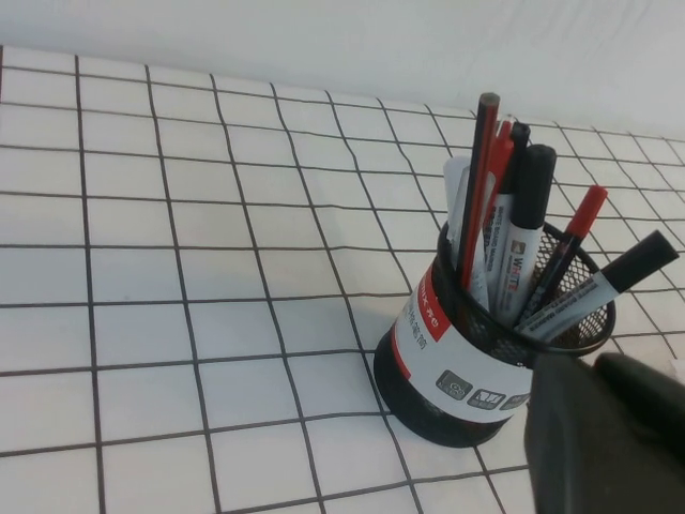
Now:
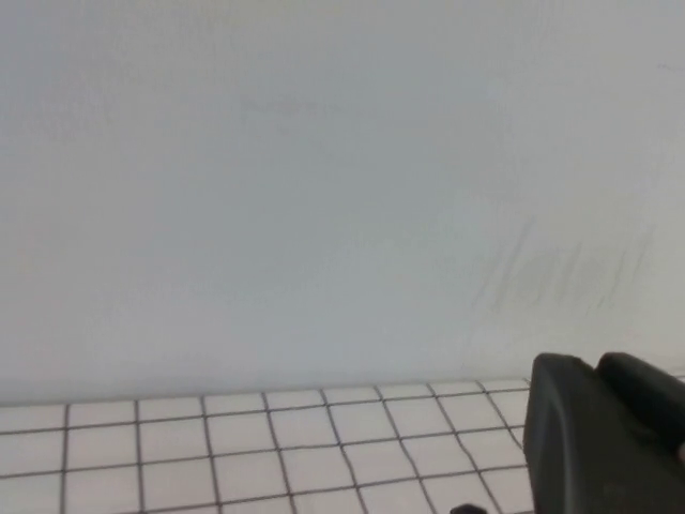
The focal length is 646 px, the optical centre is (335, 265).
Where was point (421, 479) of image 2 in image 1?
[415, 175]
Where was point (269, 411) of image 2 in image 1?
[277, 98]
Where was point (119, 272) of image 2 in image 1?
out of view
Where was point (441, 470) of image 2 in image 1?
[433, 171]
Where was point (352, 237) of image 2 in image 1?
out of view
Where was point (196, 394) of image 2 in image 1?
[204, 71]
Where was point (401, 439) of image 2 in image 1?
[399, 143]
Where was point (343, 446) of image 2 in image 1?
[346, 139]
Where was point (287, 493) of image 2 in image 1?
[296, 165]
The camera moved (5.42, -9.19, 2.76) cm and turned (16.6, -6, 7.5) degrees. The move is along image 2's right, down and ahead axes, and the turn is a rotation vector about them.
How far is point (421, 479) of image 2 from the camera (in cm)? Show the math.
In image 1: (415, 175)
Lens distortion: small
Without the rotation = (415, 175) rotated by (-16.6, 6, -7.5) degrees = (485, 349)
Disparity in y = 349 - 479 = -130 px
Pixels from centre = 349 - 265 = 84 px
Depth = (focal length * move down - pixels from centre * move ahead) / disparity = (646 * (-9.19) - 84 * 2.76) / (-130) = (-5936.74 - 231.84) / (-130) = -6168.58 / (-130) = 47.5 cm
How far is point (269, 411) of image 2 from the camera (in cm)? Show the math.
In image 1: (277, 98)
Lens distortion: small
Without the rotation = (277, 98) rotated by (-16.6, 6, -7.5) degrees = (337, 293)
Disparity in y = 293 - 411 = -118 px
Pixels from centre = 293 - 265 = 28 px
Depth = (focal length * move down - pixels from centre * move ahead) / disparity = (646 * (-9.19) - 28 * 2.76) / (-118) = (-5936.74 - 77.28) / (-118) = -6014.02 / (-118) = 51.0 cm
